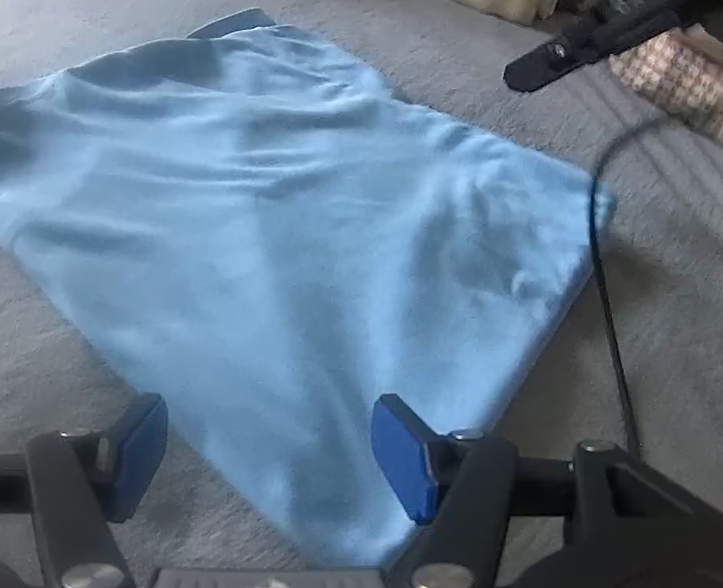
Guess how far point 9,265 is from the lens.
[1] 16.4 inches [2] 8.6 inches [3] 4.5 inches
[2] 8.6 inches
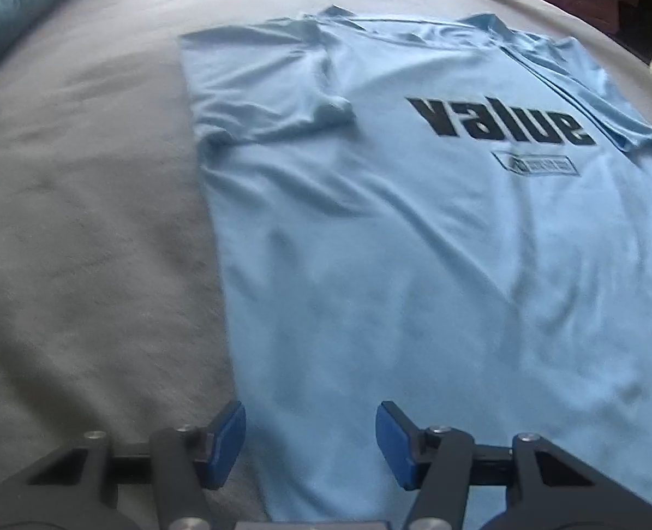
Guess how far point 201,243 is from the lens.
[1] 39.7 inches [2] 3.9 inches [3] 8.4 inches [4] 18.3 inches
[3] 8.4 inches
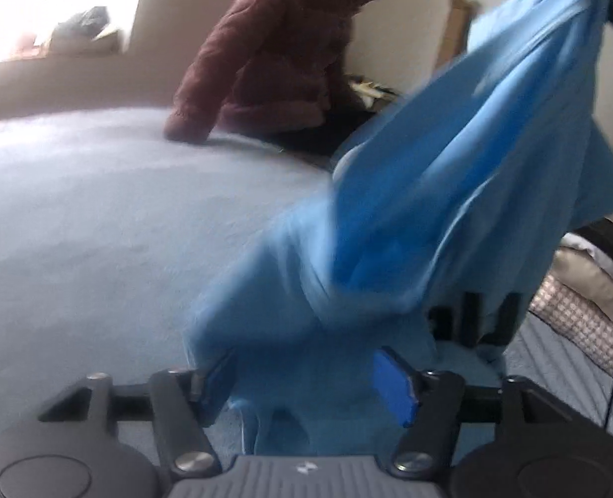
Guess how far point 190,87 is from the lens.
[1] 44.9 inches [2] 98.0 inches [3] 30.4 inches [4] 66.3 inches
[3] 30.4 inches
